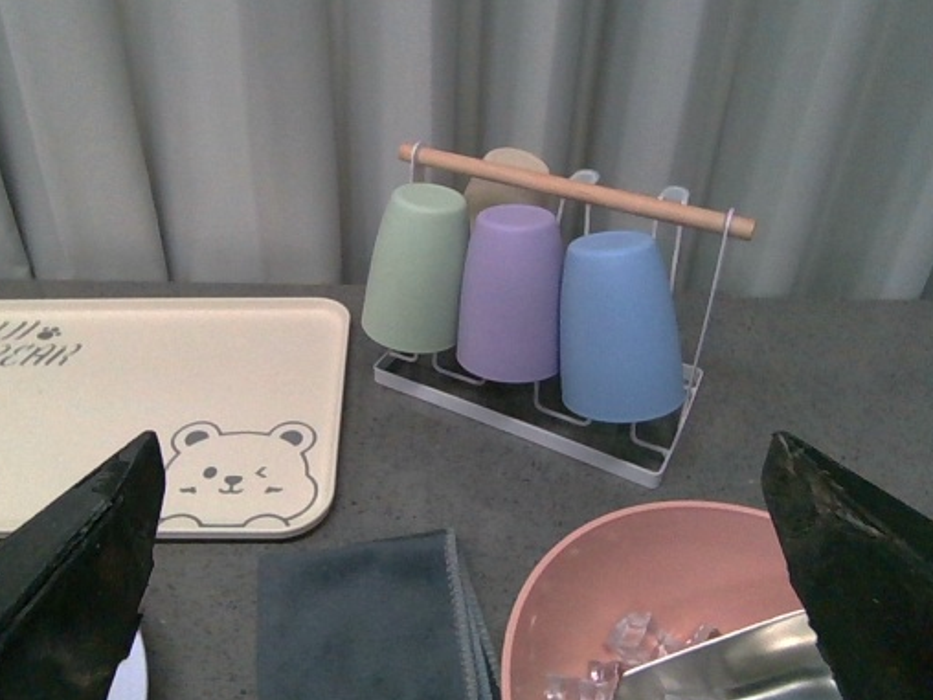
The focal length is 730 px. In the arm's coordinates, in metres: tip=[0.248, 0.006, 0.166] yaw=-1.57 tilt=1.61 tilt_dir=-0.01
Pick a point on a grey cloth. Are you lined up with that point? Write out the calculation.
Grey cloth: at (370, 627)
Going straight down, the gripper lands: below the image
Gap right in the image ~ -0.027 m
Gap up in the image ~ 0.183 m
Image right, in the arm's axes = (cos(yaw), sin(yaw)) = (cos(-1.57), sin(-1.57)) = (0.001, -1.000)
Image up, in the arm's axes = (-sin(yaw), cos(yaw)) = (1.000, 0.001)
Move = gap right * image right + gap up * image up = -0.027 * (0.001, -1.000) + 0.183 * (1.000, 0.001) = (0.183, 0.027) m
New position = tip + move = (0.248, 0.006) + (0.183, 0.027) = (0.431, 0.033) m
Length of the move = sqrt(0.183**2 + 0.027**2) = 0.185 m
Lined up (within 0.02 m)? 0.185 >= 0.02, so no
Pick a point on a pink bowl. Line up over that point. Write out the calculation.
Pink bowl: at (695, 563)
Going straight down, the gripper lands: below the image
Gap right in the image ~ 0.136 m
Gap up in the image ~ 0.175 m
Image right, in the arm's axes = (cos(yaw), sin(yaw)) = (cos(-1.57), sin(-1.57)) = (0.001, -1.000)
Image up, in the arm's axes = (-sin(yaw), cos(yaw)) = (1.000, 0.001)
Move = gap right * image right + gap up * image up = 0.136 * (0.001, -1.000) + 0.175 * (1.000, 0.001) = (0.175, -0.136) m
New position = tip + move = (0.248, 0.006) + (0.175, -0.136) = (0.423, -0.130) m
Length of the move = sqrt(0.175**2 + (-0.136)**2) = 0.222 m
Lined up before moving (within 0.02 m)? 0.222 >= 0.02, so no
